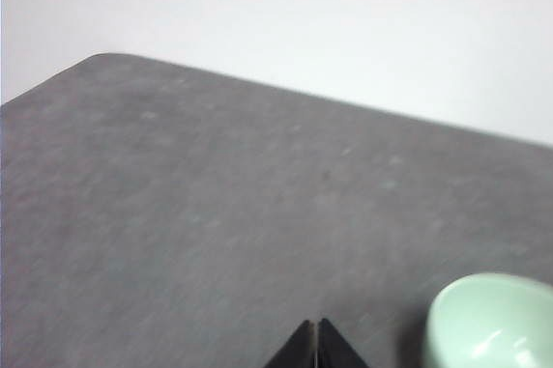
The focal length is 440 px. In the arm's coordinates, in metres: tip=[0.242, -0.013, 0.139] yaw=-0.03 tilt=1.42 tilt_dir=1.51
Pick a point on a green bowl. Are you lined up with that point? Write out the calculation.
Green bowl: at (522, 367)
Where the gripper would land if lowered vertically: below the image
Offset right in the image ≈ 0.161 m
Offset up in the image ≈ 0.120 m
Image right, in the arm's axes = (cos(yaw), sin(yaw)) = (cos(-0.03), sin(-0.03)) = (1.000, -0.030)
Image up, in the arm's axes = (-sin(yaw), cos(yaw)) = (0.030, 1.000)
Move = offset right × image right + offset up × image up = 0.161 × (1.000, -0.030) + 0.120 × (0.030, 1.000) = (0.165, 0.115) m
Goal = tip + move = (0.242, -0.013) + (0.165, 0.115) = (0.407, 0.102) m
Length of the move = √(0.165² + 0.115²) = 0.201 m
Lined up (within 0.02 m)? 0.201 ≥ 0.02, so no
